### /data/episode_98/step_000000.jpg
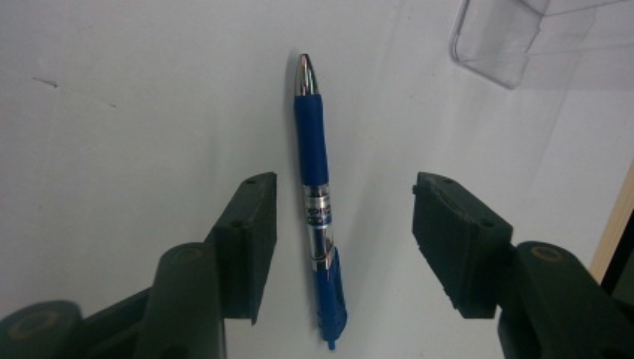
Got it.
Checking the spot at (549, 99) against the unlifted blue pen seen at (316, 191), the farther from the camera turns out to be the spot at (549, 99).
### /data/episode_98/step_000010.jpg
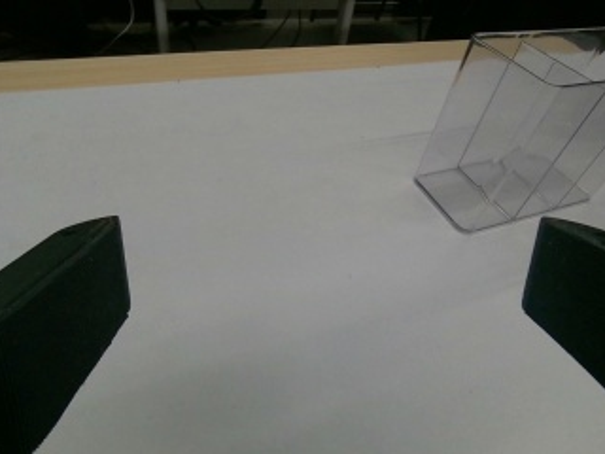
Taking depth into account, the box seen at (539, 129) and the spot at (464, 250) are 3.2 inches apart.
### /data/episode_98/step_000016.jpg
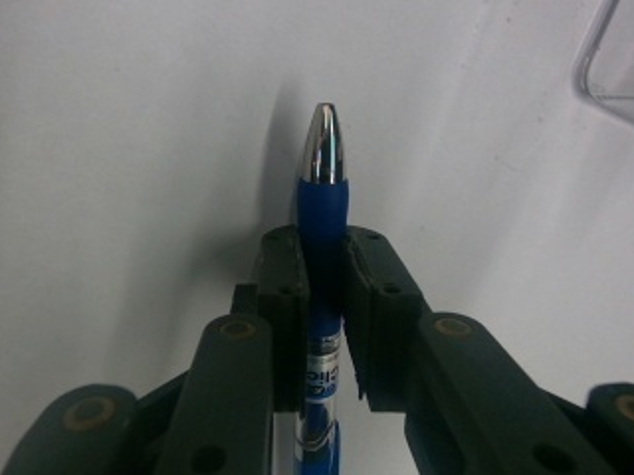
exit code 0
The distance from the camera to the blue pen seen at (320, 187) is 3.3 inches.
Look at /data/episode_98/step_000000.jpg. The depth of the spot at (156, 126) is 4.7 inches.
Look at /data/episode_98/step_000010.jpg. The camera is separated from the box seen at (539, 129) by 8.2 inches.
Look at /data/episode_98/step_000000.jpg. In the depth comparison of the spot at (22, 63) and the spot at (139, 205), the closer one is the spot at (22, 63).
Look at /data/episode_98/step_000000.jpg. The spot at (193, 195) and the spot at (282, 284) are 2.5 inches apart.
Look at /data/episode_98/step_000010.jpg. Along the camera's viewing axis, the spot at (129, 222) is 9.3 inches out.
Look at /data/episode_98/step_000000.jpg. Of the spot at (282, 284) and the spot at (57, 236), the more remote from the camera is the spot at (282, 284).
